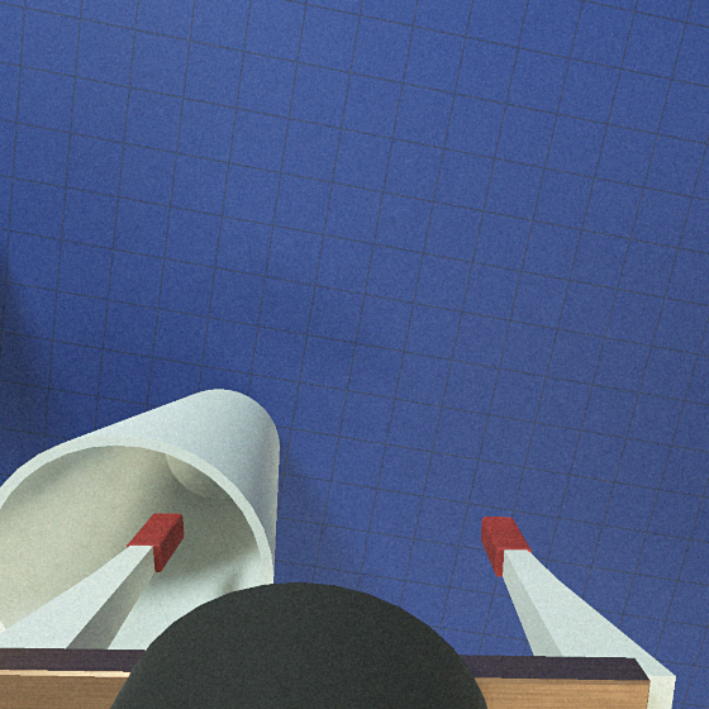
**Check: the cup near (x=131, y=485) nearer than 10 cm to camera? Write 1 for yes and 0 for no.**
0

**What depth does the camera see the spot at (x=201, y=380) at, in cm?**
23.9 cm.

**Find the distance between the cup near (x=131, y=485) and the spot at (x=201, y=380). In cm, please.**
5.6 cm.

